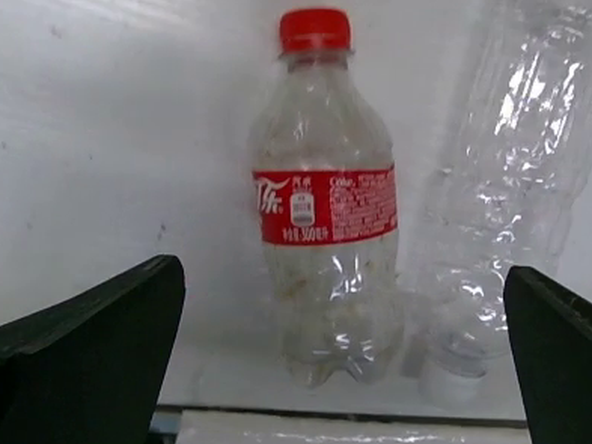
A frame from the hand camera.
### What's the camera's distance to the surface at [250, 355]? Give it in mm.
approximately 301 mm

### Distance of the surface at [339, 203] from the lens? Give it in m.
approximately 0.230 m

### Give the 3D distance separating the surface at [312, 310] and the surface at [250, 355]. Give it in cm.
approximately 7.1 cm

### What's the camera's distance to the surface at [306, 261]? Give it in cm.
approximately 23.9 cm

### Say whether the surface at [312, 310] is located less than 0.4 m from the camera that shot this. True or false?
true

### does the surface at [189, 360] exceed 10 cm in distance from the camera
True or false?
true

